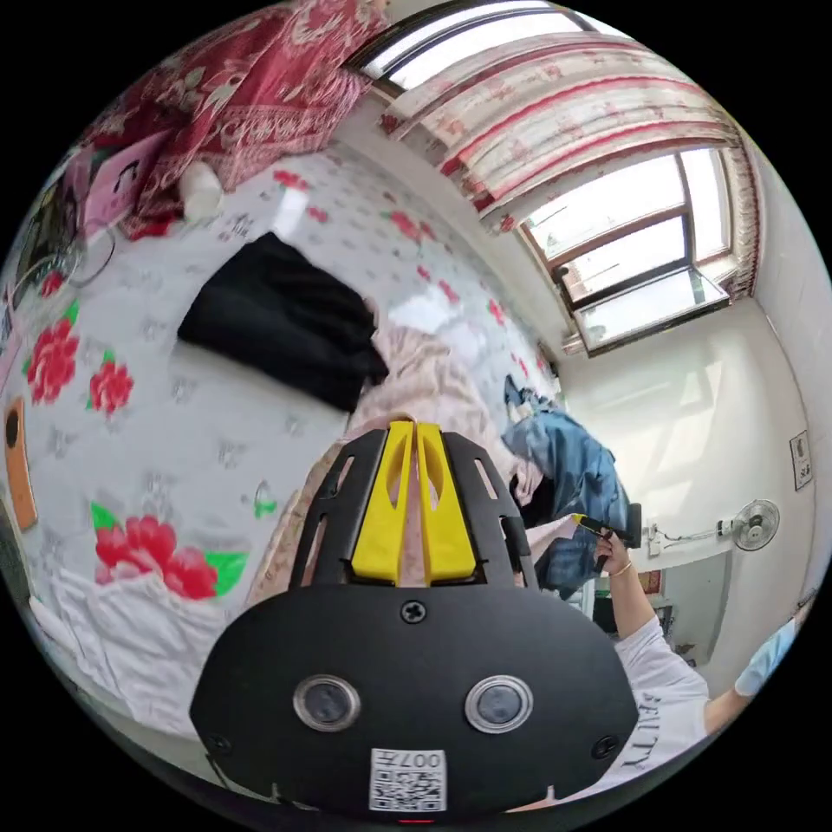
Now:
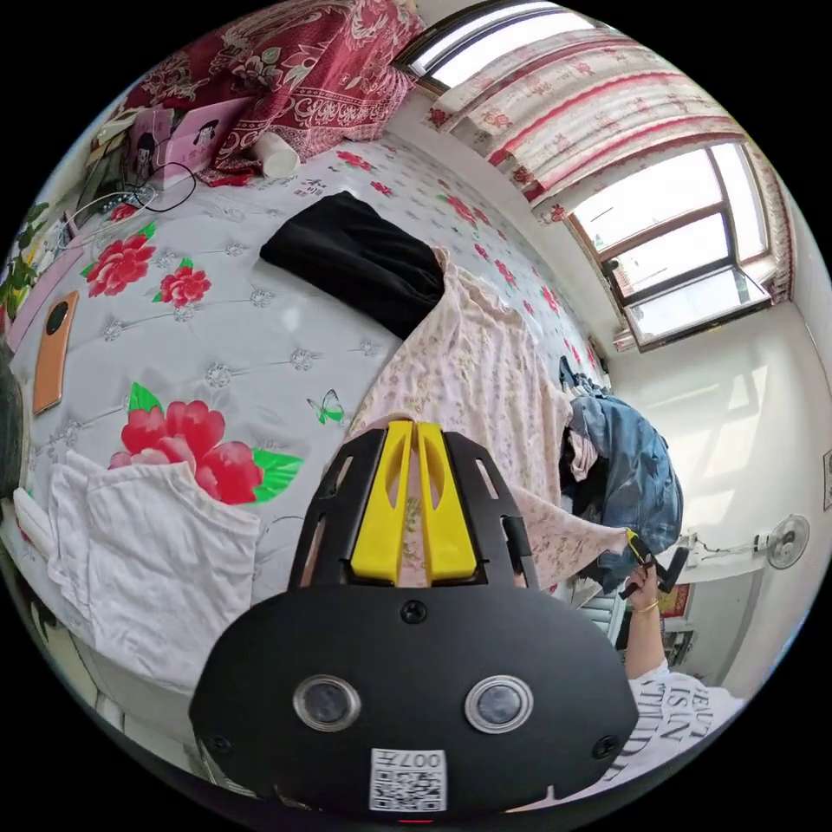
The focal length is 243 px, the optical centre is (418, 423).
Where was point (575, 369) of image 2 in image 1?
[521, 384]
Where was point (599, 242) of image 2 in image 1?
[550, 244]
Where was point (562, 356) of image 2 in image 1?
[507, 375]
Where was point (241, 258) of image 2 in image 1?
[159, 343]
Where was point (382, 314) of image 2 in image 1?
[308, 383]
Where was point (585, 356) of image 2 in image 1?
[533, 365]
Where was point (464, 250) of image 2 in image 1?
[404, 276]
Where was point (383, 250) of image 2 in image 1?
[308, 304]
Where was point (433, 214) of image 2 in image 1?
[373, 238]
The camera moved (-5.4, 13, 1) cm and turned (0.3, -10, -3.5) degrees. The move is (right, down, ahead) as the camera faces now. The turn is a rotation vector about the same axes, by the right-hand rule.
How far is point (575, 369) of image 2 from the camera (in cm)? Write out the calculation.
Same point in image 1: (521, 384)
Lens distortion: too large to triangulate
Depth by eye ≈ 124.4 cm
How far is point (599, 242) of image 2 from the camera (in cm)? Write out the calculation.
Same point in image 1: (550, 244)
Lens distortion: too large to triangulate
Depth by eye ≈ 132.6 cm
